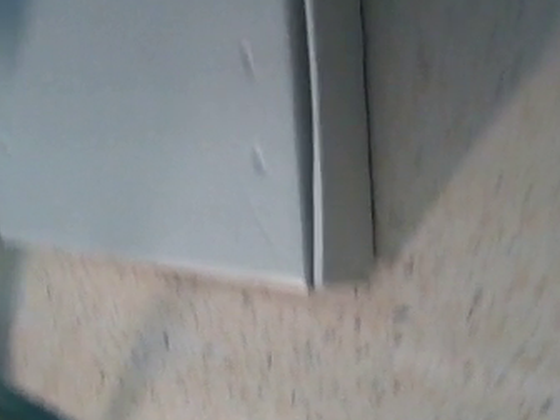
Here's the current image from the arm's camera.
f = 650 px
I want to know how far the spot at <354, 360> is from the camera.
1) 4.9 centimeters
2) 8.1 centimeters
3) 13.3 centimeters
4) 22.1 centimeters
4
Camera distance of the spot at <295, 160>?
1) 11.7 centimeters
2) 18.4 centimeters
2
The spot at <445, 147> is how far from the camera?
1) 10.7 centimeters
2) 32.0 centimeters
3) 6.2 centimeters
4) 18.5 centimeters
4
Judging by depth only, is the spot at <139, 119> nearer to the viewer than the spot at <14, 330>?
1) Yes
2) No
1
